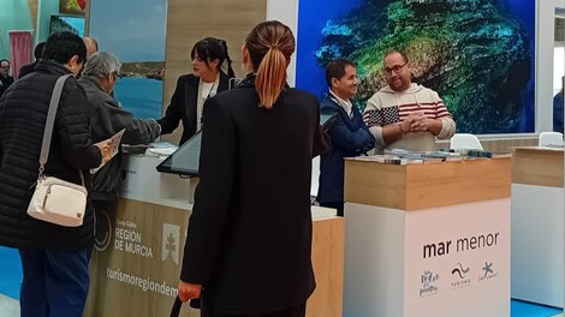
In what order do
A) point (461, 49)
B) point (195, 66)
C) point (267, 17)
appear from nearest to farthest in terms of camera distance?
point (195, 66) → point (267, 17) → point (461, 49)

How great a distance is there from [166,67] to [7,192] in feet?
10.1

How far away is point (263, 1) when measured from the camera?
552cm

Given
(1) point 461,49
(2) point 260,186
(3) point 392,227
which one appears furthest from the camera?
(1) point 461,49

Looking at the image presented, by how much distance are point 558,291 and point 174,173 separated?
2.33m

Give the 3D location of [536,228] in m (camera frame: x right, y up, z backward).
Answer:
(1.44, -0.41, -4.51)

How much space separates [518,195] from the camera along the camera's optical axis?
15.0 feet

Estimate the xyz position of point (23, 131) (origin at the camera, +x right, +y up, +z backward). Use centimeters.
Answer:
(-91, 10, -306)

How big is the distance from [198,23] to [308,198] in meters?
3.86

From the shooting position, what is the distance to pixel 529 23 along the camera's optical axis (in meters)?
7.35

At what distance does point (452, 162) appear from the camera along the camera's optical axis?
3651 millimetres

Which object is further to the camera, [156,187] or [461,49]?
[461,49]

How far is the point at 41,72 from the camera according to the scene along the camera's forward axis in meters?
3.12

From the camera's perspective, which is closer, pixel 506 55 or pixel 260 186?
pixel 260 186

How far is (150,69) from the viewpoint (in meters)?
6.14

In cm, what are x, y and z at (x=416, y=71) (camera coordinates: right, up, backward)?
(110, 71, -656)

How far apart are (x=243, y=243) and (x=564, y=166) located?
2.56 metres

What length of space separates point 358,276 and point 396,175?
52 centimetres

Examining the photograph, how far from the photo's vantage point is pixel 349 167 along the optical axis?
3.75 metres

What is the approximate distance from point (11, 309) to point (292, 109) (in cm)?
288

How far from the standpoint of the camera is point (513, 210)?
4624 mm

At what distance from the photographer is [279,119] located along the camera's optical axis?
2.12 m

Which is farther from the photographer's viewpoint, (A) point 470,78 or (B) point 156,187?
(A) point 470,78
